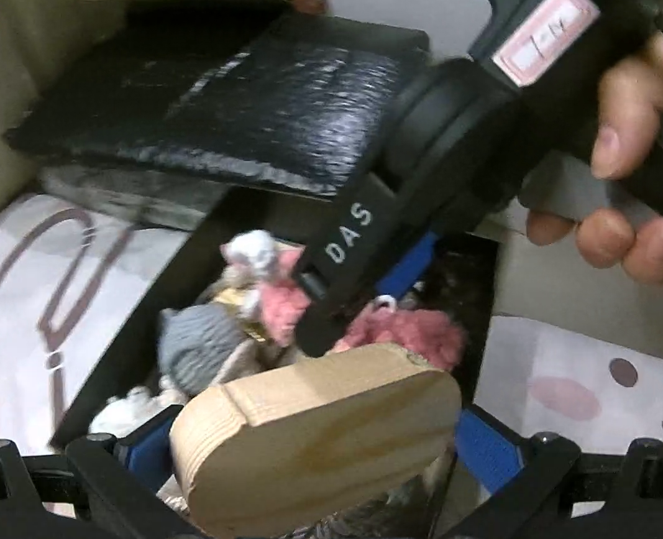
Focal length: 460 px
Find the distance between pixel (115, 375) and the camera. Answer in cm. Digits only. 22.1
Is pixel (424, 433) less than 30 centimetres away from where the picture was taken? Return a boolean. True
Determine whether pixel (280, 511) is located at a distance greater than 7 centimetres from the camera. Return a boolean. True
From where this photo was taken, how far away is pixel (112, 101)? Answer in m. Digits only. 0.348
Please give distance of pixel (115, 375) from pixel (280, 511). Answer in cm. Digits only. 14.6
